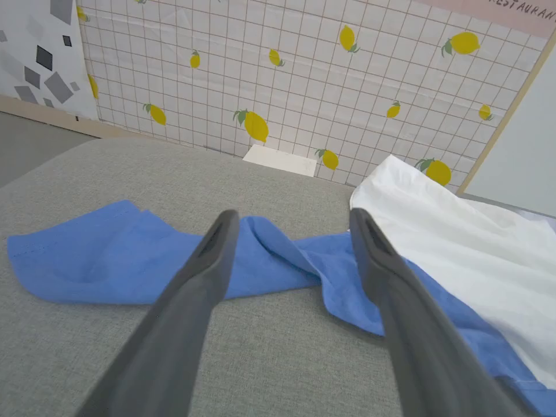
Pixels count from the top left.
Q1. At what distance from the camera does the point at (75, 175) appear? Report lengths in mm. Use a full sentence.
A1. The estimated depth of the point at (75, 175) from the camera is 339 millimeters.

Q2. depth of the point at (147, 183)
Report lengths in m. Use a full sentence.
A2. From where the picture was taken, the point at (147, 183) is about 0.341 meters away.

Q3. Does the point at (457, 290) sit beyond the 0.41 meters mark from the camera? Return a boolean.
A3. False

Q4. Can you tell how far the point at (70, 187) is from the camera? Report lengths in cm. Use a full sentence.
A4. The camera sees the point at (70, 187) at a depth of 31.9 centimeters.

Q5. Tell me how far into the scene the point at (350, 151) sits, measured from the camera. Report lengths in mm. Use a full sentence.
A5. Relative to the camera, the point at (350, 151) sits at a depth of 889 millimeters.

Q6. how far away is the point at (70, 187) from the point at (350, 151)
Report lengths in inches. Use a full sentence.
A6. The distance separating the point at (350, 151) and the point at (70, 187) is roughly 29.6 inches.

